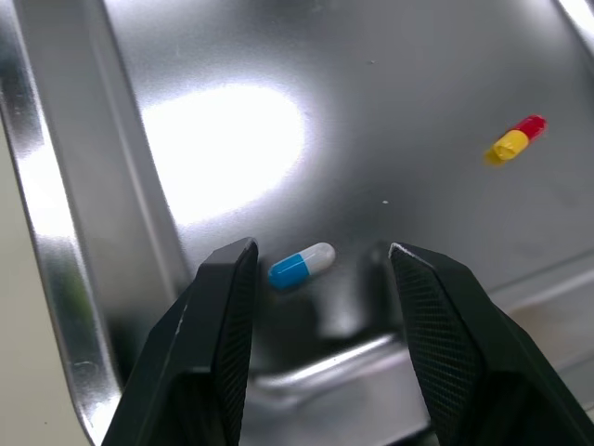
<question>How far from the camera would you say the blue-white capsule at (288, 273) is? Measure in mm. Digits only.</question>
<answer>110</answer>
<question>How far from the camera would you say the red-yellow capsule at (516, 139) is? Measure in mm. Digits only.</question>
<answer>125</answer>
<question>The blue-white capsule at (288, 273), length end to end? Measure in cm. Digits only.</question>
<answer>2.3</answer>
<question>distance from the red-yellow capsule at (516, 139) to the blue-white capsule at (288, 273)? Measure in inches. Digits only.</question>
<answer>3.6</answer>
